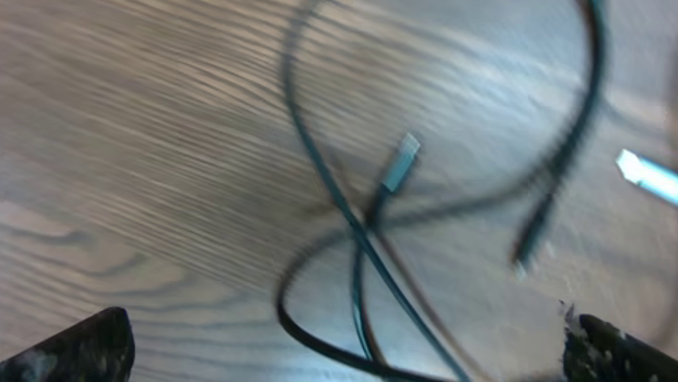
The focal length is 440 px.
What's the depth to the spot at (141, 240)?
a: 432 millimetres b: 252 millimetres
b

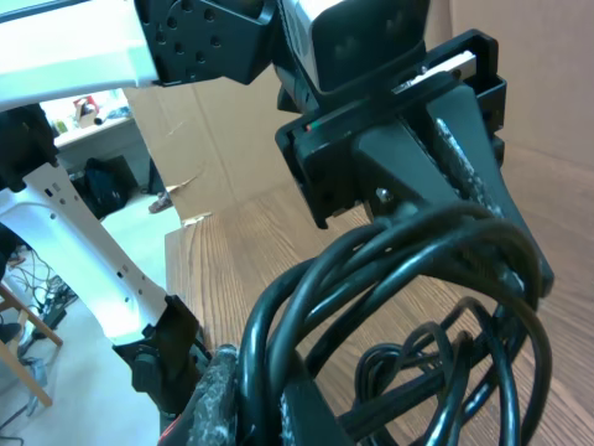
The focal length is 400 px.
What's the depth to the spot at (109, 98)?
a: 2320 millimetres b: 1589 millimetres c: 4949 millimetres d: 3389 millimetres
d

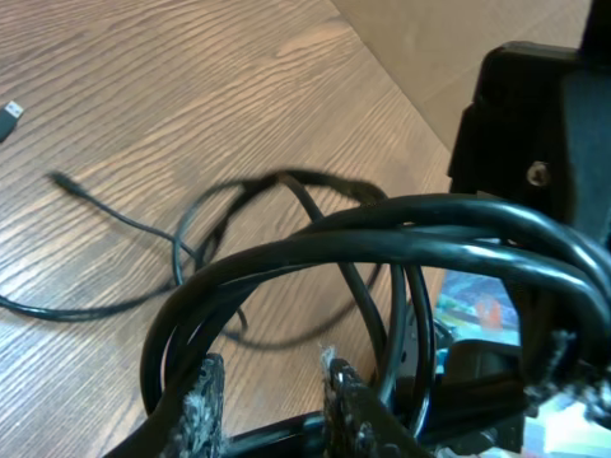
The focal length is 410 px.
What's the depth to the spot at (479, 185)?
a: 154 millimetres b: 1137 millimetres c: 300 millimetres d: 584 millimetres
a

